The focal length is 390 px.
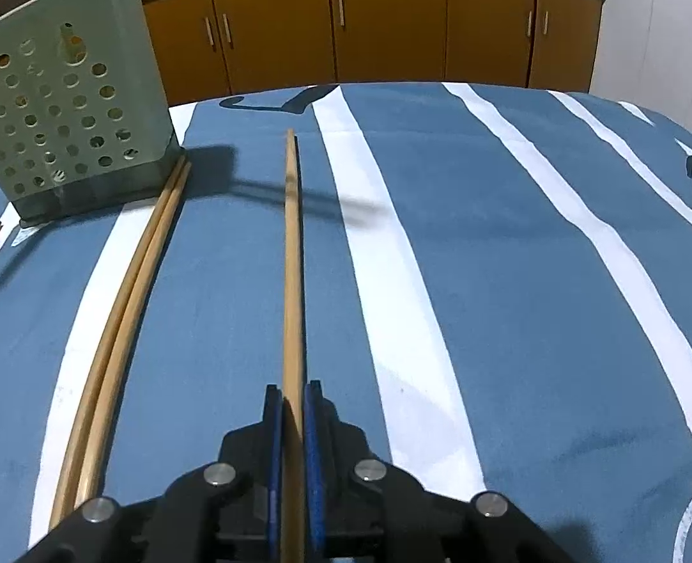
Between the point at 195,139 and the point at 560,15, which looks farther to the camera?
the point at 560,15

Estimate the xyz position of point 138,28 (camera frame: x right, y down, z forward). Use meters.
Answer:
(-0.110, -0.146, 0.165)

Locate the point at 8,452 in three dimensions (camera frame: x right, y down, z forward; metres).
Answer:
(-0.139, 0.071, 0.107)

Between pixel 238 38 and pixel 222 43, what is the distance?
0.187ft

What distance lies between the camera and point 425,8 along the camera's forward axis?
3.733ft

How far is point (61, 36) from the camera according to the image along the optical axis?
0.132 m

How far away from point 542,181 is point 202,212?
21.6cm

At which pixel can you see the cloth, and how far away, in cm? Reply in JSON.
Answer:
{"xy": [517, 267], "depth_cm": 17.7}

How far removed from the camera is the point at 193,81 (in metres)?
1.197

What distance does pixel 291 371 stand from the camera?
135mm

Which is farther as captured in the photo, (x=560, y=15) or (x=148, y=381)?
(x=560, y=15)

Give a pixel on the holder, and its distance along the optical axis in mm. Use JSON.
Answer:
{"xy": [64, 107], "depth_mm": 164}

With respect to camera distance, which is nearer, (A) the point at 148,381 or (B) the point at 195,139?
(A) the point at 148,381

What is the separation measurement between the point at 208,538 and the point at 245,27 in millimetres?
1415

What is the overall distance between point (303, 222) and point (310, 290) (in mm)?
47

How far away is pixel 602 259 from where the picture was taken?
183 millimetres

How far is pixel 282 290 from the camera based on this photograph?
6.59 inches

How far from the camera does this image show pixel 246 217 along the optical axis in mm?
204

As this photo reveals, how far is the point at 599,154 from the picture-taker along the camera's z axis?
0.272m
